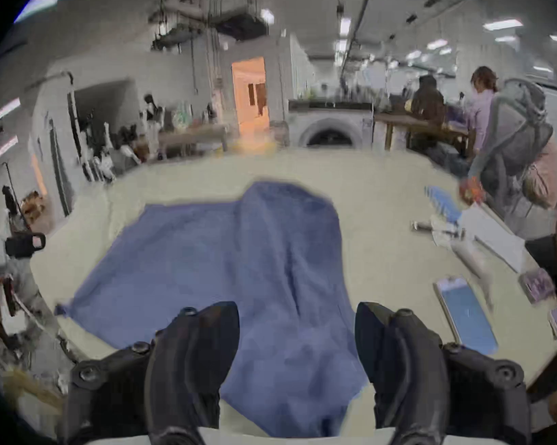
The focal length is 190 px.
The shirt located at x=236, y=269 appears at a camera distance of 12.9in.
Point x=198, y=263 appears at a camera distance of 13.9in.
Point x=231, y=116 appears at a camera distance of 223.3in.
